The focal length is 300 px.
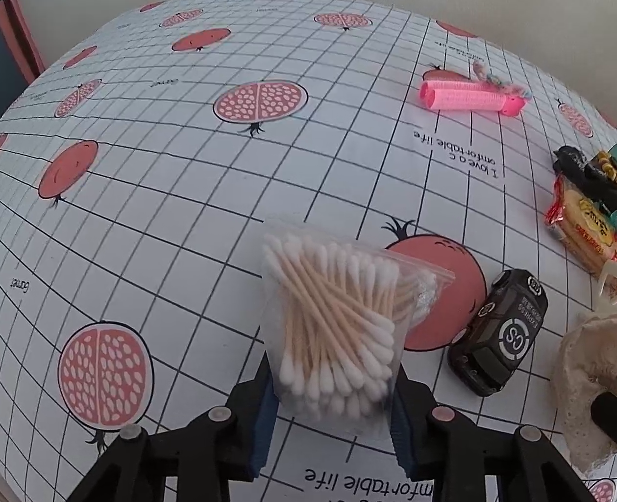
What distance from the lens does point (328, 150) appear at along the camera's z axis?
0.17 metres

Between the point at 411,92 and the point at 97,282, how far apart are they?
25.3 cm

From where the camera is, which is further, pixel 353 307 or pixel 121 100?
pixel 121 100

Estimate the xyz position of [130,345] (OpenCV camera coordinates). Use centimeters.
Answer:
(-8.7, 4.3, 12.2)

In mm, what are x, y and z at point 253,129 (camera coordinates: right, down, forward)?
(-36, -79, 183)

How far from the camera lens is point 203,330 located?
126 mm

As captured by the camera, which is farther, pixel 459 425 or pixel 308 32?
pixel 308 32

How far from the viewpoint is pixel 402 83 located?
213 mm

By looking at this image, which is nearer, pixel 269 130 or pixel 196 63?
pixel 269 130

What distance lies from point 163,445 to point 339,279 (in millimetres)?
77

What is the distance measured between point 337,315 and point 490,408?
0.09m

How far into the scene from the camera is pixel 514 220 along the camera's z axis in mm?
155

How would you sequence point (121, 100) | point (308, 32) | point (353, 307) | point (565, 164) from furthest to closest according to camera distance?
point (308, 32), point (121, 100), point (565, 164), point (353, 307)

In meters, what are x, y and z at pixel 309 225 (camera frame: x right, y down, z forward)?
(0.000, -0.012, 0.150)

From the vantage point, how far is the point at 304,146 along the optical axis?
17.5cm

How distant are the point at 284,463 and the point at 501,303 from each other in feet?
0.38

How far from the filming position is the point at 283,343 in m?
0.10

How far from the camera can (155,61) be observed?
0.24 m

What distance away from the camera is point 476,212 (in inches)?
6.13

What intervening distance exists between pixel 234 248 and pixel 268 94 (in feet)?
0.42

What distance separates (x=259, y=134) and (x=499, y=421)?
210 mm

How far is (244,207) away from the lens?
15.5cm

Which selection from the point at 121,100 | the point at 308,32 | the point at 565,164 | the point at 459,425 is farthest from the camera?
the point at 308,32
